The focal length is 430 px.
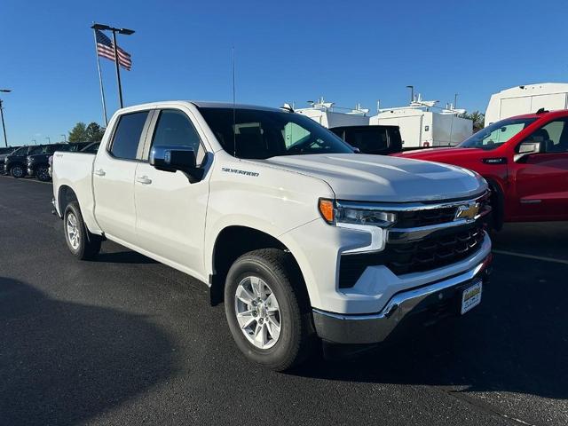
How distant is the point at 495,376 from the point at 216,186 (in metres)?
2.31

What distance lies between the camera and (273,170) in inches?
109

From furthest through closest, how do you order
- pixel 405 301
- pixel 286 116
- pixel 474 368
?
pixel 286 116 → pixel 474 368 → pixel 405 301

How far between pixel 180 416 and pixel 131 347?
39.7 inches

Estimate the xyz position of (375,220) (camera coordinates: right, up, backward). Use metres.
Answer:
(0.52, -0.04, -2.42)

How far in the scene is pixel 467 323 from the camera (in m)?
3.62

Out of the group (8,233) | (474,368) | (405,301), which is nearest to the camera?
(405,301)

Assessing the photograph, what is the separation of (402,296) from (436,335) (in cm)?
123

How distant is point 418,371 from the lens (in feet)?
9.57

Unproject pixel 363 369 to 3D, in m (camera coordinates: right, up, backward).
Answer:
(0.55, -1.08, -2.95)

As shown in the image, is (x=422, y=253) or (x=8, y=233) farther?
(x=8, y=233)

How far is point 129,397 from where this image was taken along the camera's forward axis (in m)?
2.66

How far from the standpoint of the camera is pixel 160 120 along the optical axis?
13.3 ft

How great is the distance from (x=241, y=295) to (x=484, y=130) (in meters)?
5.64

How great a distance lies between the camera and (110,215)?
4617 millimetres

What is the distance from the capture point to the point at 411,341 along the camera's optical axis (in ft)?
10.9

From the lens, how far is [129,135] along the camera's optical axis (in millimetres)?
4504

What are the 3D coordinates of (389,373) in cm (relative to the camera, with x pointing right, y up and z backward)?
(71, -108, -291)

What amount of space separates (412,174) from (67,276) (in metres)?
4.18

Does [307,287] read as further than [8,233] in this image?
No

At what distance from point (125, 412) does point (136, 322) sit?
132cm

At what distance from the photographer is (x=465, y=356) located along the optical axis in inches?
122

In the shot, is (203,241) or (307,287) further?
(203,241)
